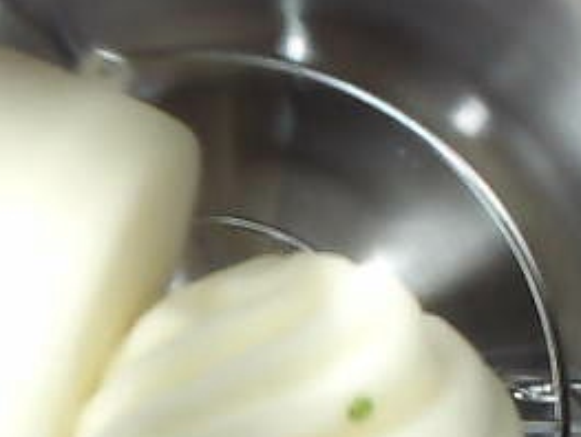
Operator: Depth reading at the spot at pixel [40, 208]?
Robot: 115 millimeters
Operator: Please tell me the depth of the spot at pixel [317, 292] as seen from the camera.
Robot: 113 millimeters
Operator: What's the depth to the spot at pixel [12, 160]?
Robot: 118 millimeters
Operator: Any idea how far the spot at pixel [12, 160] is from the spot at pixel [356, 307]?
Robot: 44 millimeters
